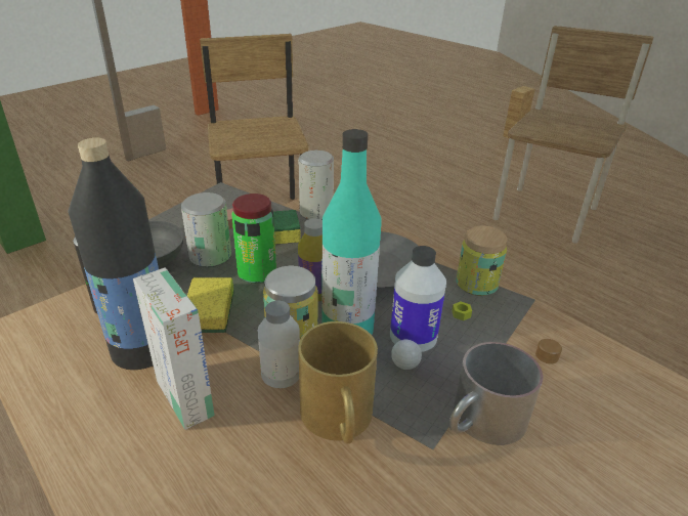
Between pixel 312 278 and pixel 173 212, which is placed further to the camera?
pixel 173 212

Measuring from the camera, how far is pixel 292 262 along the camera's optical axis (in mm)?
957

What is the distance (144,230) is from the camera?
653mm

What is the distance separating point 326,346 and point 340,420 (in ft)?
0.30

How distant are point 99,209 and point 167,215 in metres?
0.48

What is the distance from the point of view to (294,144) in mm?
2462

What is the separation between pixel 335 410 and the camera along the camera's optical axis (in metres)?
0.63

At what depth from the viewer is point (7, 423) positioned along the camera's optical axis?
1.72 m

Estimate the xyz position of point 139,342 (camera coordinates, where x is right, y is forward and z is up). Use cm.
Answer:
(-27.0, 71.3, -11.2)

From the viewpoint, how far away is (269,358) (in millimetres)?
693

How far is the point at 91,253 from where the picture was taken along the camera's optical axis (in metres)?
0.63

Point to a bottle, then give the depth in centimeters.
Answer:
(418, 300), 73.4 centimeters

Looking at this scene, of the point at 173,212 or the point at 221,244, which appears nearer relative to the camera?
the point at 221,244

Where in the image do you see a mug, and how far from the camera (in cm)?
[331, 390], 60.9 cm

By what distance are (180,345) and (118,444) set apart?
0.16 metres

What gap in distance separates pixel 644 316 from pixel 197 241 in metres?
1.98

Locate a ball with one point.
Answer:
(406, 354)

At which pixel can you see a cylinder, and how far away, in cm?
(549, 351), 76.7 cm

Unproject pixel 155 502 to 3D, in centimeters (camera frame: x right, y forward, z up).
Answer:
(-20.3, 58.1, -26.2)

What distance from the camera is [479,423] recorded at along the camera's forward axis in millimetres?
652

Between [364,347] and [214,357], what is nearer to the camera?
[364,347]
